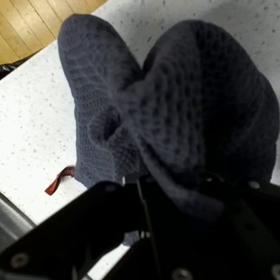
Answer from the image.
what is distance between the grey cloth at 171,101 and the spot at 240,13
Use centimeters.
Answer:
14.0
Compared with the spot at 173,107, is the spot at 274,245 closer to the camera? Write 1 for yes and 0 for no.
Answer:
1
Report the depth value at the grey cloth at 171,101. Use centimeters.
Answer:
11.3
